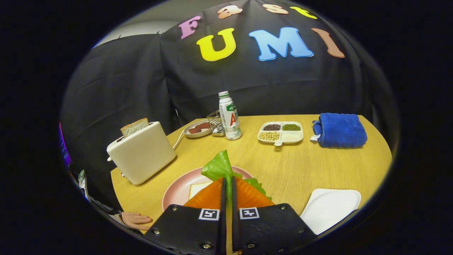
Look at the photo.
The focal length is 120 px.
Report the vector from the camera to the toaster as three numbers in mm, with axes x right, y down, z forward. (-264, 72, 272)
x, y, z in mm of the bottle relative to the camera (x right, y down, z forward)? (-9, -97, 391)
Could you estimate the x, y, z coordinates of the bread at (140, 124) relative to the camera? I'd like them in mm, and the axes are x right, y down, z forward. (-290, -28, 294)
